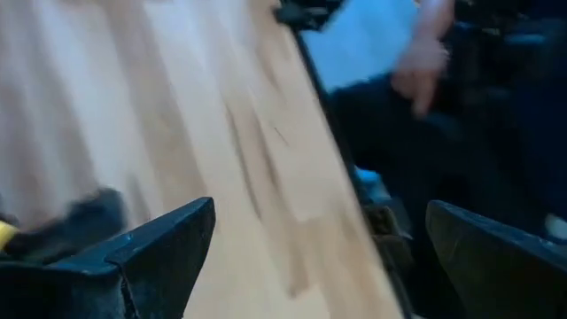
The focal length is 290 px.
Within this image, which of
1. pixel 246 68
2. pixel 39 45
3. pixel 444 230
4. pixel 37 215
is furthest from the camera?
pixel 246 68

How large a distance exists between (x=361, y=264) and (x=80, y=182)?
328mm

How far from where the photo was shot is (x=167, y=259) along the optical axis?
76mm

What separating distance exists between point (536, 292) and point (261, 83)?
0.355m

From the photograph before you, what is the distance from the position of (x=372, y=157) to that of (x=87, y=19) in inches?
15.51

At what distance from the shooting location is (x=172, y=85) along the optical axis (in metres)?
0.331

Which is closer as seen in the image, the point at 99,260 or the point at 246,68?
the point at 99,260

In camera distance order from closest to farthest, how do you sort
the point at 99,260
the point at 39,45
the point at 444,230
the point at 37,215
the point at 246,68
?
1. the point at 99,260
2. the point at 444,230
3. the point at 37,215
4. the point at 39,45
5. the point at 246,68

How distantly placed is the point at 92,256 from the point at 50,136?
0.279 metres

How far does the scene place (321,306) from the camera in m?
0.331

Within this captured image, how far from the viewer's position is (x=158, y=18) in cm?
34.6

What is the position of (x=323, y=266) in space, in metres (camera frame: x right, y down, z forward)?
(0.046, 0.125, 0.345)

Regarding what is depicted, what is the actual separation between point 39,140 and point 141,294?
285 millimetres

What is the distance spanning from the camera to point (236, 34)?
1.262 ft

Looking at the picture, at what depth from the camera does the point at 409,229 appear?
402 mm

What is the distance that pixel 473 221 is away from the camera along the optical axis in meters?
0.083

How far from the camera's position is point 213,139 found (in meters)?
0.334

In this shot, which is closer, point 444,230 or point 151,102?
point 444,230

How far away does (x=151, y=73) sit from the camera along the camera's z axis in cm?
32.5

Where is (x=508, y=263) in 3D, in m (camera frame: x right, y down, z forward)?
(0.054, 0.025, 0.069)

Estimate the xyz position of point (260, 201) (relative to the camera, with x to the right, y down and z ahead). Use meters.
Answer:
(-0.030, 0.046, 0.335)

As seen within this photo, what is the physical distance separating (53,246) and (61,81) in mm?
190

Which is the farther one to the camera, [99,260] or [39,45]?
[39,45]
